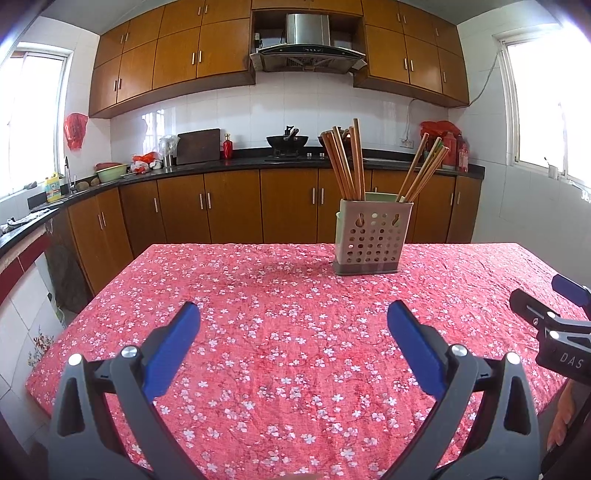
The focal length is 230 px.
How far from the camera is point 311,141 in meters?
1.89

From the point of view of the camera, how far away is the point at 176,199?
143.9 cm

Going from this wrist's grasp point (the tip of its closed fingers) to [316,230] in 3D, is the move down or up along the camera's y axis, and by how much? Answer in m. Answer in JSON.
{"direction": "up", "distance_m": 0.108}

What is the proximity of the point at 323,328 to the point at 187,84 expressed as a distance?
1.96 meters

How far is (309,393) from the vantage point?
7.79 inches

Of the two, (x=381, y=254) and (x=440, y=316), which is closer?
(x=440, y=316)

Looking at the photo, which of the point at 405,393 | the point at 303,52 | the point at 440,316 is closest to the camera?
the point at 405,393

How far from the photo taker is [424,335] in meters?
0.08

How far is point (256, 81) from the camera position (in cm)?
164.0

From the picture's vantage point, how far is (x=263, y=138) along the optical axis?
1853 millimetres

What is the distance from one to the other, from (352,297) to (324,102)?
1.94 meters

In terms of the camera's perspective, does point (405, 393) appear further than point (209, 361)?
No

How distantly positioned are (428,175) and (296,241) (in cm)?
132.9

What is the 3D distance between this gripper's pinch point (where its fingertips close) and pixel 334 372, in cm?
15.3

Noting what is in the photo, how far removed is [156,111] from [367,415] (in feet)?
8.24

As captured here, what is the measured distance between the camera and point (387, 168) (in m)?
1.45

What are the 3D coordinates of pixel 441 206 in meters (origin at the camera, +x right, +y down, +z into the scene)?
(1.206, -0.289, 1.579)

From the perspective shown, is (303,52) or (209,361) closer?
(209,361)

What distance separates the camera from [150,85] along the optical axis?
1241 mm

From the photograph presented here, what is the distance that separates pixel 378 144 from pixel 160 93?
6.724 ft

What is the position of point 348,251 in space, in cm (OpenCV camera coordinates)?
(9.6, 1.8, 40.0)

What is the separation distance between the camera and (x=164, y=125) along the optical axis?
1.71 meters

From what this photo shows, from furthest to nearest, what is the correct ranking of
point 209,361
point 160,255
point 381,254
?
point 160,255 → point 381,254 → point 209,361

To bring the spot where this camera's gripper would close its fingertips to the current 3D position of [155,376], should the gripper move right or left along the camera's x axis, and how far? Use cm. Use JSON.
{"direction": "left", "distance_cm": 5.0}

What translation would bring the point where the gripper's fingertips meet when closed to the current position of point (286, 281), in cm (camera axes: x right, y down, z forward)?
(-1.6, 3.8, 27.2)

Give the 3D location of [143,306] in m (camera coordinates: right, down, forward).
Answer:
(-0.255, 0.110, 0.309)

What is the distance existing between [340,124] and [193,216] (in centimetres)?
147.5
